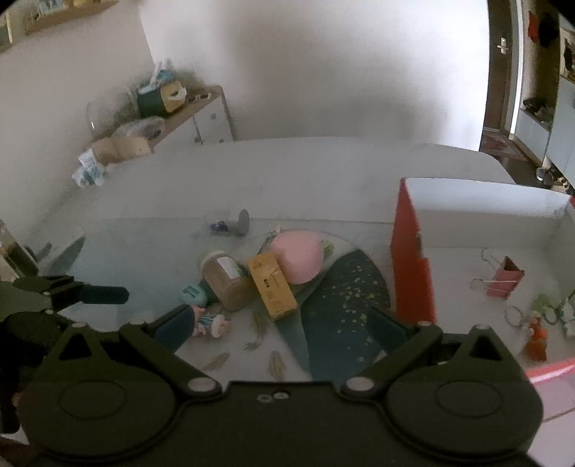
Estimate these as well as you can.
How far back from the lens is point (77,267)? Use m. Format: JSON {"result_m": 0.378}
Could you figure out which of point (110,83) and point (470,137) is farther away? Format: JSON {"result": "point (470,137)"}
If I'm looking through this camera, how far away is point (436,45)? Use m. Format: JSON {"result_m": 0.724}
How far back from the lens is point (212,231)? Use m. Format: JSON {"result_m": 0.391}
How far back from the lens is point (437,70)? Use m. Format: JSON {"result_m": 0.807}
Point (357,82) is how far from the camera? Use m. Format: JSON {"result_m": 0.942}
